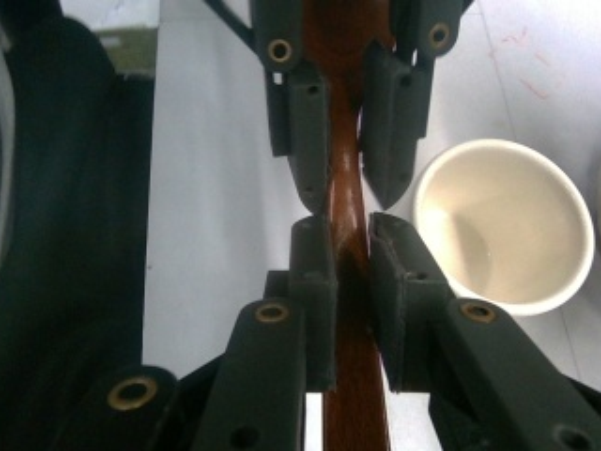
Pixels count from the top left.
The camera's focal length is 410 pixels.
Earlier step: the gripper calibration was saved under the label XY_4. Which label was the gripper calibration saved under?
The gripper calibration was saved under the label XY_4.
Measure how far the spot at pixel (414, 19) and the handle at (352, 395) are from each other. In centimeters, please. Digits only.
8.9
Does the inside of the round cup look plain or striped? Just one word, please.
Plain
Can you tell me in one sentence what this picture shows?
Dark gripper jaws are positioned around a long brown object above a pale surface, with a round, off-white cup or bowl to the right.
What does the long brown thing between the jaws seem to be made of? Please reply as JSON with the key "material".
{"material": "wood"}
